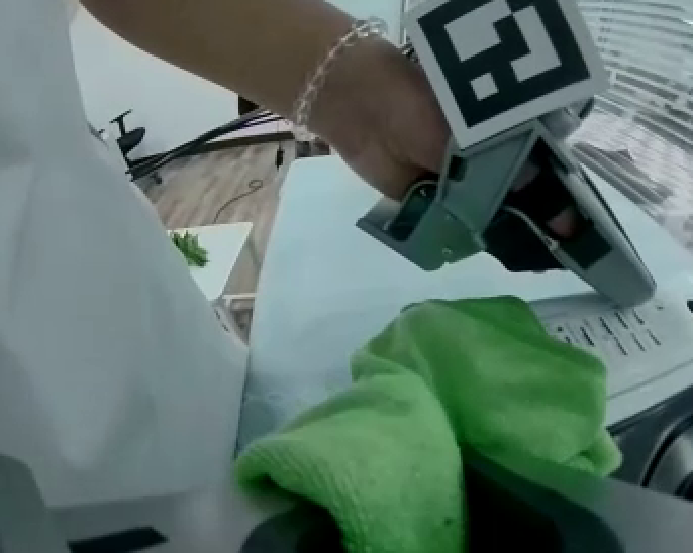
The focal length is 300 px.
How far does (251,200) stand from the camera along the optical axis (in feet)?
7.79

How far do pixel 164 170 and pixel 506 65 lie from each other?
3884 millimetres

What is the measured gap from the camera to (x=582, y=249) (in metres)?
0.12

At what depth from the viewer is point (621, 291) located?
0.12m

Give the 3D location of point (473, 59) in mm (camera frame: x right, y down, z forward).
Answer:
(43, -85, 97)

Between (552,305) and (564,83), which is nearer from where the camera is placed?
(564,83)

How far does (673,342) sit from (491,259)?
21.2 cm

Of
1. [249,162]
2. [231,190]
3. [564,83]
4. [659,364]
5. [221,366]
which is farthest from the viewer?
[249,162]

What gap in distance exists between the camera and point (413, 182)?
15.7 cm

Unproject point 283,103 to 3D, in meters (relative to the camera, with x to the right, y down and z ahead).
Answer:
(-0.037, -0.091, 0.158)

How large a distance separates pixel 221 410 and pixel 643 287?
0.28 m

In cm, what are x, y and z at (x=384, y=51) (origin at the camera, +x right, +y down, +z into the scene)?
(1.2, -10.6, 12.8)

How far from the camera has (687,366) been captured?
10.1cm

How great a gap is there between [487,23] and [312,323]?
0.813 ft

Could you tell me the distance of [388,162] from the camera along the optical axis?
0.507 feet

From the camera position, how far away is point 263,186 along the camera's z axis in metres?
2.51

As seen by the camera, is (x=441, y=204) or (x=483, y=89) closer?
(x=483, y=89)

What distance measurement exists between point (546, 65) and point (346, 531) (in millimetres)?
164

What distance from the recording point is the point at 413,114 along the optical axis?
12.7 centimetres

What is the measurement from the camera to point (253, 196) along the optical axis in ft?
7.91

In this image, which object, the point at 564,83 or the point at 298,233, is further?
the point at 298,233

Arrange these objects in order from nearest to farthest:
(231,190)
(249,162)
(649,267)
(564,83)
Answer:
(564,83) → (649,267) → (231,190) → (249,162)

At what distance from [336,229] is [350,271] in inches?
3.33
